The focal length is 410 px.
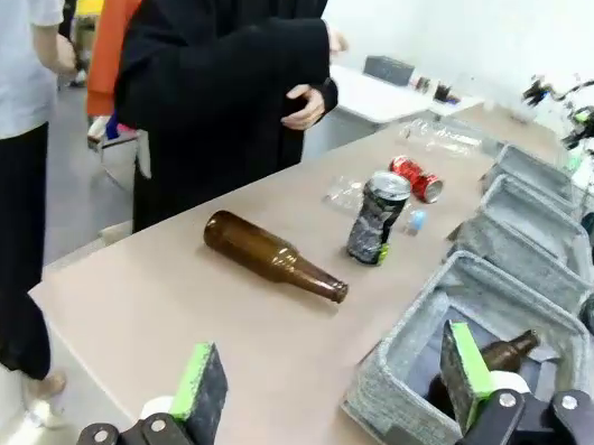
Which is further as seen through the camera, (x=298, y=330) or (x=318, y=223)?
(x=318, y=223)

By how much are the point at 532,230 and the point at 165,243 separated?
27.38 inches

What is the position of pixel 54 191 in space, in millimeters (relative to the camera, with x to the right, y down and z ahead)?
(-1352, -183, 1985)

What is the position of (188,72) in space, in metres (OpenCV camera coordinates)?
(-0.148, -0.203, 0.514)

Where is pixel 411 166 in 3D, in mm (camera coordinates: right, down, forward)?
(240, -119, 827)

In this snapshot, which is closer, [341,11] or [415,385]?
[415,385]

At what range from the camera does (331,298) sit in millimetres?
468

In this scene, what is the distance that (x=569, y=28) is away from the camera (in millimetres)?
2475

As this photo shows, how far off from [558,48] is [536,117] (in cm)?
70.8

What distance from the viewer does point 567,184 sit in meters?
0.957

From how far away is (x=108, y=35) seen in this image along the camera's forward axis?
0.802 meters

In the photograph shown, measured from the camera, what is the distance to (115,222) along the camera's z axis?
189.4 centimetres

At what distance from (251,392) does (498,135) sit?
1961mm

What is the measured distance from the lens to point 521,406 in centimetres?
8.2

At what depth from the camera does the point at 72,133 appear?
8.458 feet

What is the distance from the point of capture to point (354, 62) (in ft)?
10.604

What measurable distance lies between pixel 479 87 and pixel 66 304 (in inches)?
139.38

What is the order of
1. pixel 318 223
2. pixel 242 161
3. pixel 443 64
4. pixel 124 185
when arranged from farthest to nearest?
pixel 443 64 > pixel 124 185 > pixel 242 161 > pixel 318 223

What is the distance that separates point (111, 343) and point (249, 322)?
0.155 m

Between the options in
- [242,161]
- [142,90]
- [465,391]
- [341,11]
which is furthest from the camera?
[341,11]

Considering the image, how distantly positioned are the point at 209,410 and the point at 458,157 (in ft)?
3.652

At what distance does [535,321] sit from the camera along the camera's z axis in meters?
0.481
